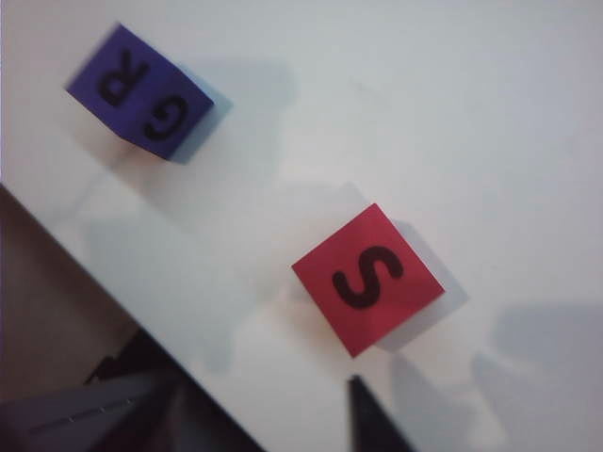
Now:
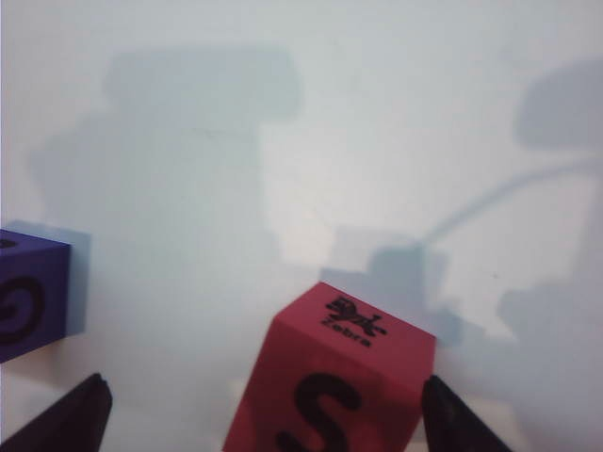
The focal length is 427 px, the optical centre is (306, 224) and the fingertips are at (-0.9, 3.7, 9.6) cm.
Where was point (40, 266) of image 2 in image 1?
[192, 100]
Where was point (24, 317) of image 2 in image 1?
[166, 126]
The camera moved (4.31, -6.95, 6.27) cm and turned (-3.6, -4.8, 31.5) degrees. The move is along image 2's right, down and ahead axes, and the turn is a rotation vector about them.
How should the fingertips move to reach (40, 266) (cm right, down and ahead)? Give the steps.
In image 1: (192, 100)
Lens distortion: small
Without the rotation = (192, 100) rotated by (3.6, 4.8, -31.5) degrees = (172, 143)
Parallax in x = 172 - 40 = 132 px
Pixels from centre = 172 - 306 = -134 px
Depth = (focal length * move right - pixels from centre * move ahead) / parallax = (427 * 4.31 - (-134) * 6.27) / 132 = (1840.37 - (-840.18)) / 132 = 2680.55 / 132 = 20.3 cm
Right of the camera = (x - centre x) * depth / focal length = (40 - 306) * 20.3 / 427 = -12.6 cm
Down from the camera = (y - centre y) * depth / focal length = (266 - 224) * 20.3 / 427 = 2.0 cm
From the fingertips = (right, down, depth) - fingertips = (-12.6, 2.0, 20.3) - (-0.9, 3.7, 9.6) = (-11.7, -1.7, 10.7) cm
Would closing now pinch that exact spot? no
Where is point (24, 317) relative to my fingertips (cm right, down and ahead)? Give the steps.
In image 1: (166, 126)
Lens distortion: small
Without the rotation = (166, 126) rotated by (3.6, 4.8, -31.5) degrees = (165, 179)
Parallax in x = 165 - 24 = 141 px
Pixels from centre = 165 - 306 = -141 px
Depth = (focal length * move right - pixels from centre * move ahead) / parallax = (427 * 4.31 - (-141) * 6.27) / 141 = (1840.37 - (-884.07)) / 141 = 2724.44 / 141 = 19.3 cm
Right of the camera = (x - centre x) * depth / focal length = (24 - 306) * 19.3 / 427 = -12.7 cm
Down from the camera = (y - centre y) * depth / focal length = (317 - 224) * 19.3 / 427 = 4.2 cm
From the fingertips = (right, down, depth) - fingertips = (-12.7, 4.2, 19.3) - (-0.9, 3.7, 9.6) = (-11.8, 0.5, 9.7) cm
Would closing now pinch that exact spot? no
